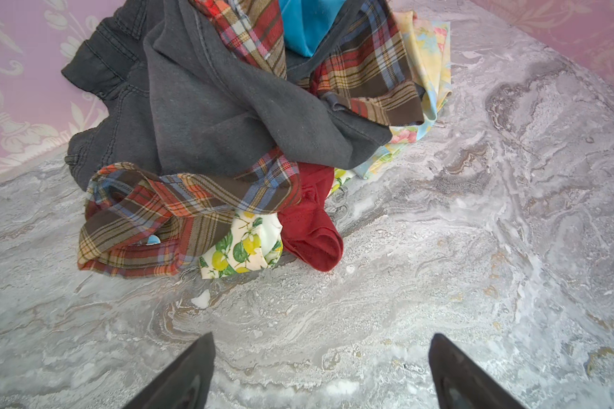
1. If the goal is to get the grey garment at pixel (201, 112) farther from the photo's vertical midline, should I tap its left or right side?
right
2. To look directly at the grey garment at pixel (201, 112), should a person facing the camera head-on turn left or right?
right
